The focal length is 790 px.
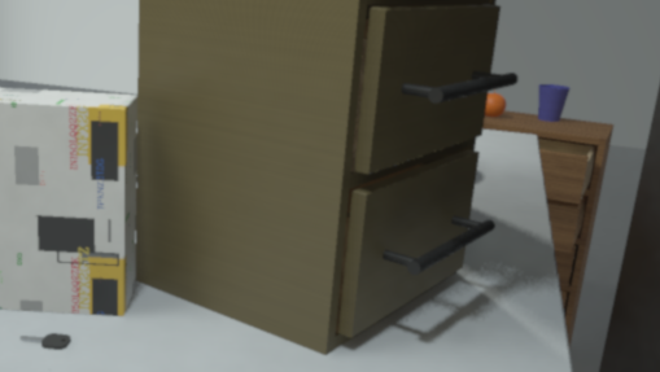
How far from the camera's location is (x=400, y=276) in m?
0.67

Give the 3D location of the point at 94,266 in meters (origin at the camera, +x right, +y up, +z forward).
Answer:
(-0.190, -0.065, 0.624)

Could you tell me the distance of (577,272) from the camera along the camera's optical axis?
6.555 feet

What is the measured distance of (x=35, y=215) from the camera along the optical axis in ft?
2.00

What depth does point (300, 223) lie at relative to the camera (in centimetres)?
60.0

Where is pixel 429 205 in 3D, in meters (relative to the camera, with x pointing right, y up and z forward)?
(0.084, -0.017, 0.686)

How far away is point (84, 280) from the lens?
24.69 inches

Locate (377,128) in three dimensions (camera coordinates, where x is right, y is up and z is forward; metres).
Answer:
(0.034, 0.041, 0.577)

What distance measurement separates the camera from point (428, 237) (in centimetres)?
69.9

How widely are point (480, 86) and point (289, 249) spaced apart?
192 millimetres

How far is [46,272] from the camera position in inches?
24.51

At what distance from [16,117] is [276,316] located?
25.6cm

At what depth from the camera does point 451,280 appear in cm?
78.7

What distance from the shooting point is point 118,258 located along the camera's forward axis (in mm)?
624

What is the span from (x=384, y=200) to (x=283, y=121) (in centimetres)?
9.8
